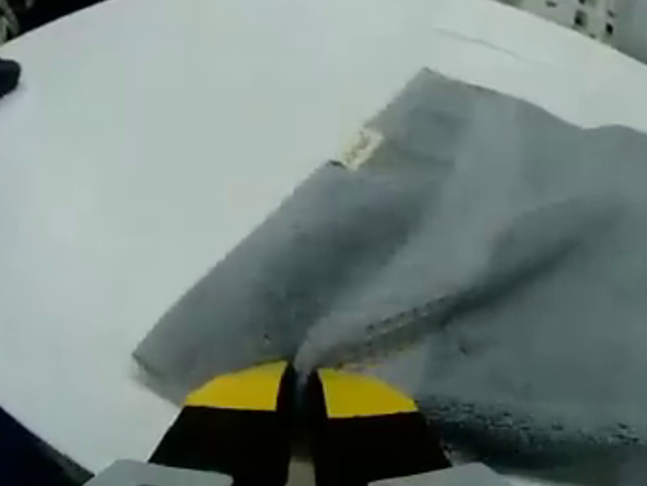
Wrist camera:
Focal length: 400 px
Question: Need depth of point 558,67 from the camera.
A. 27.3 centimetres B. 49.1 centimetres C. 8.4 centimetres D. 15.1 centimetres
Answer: B

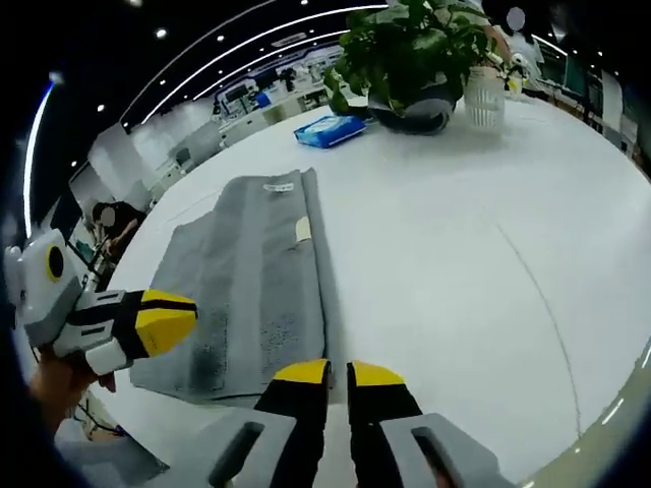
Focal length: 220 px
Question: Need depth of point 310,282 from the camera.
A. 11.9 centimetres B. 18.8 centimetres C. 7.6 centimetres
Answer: B

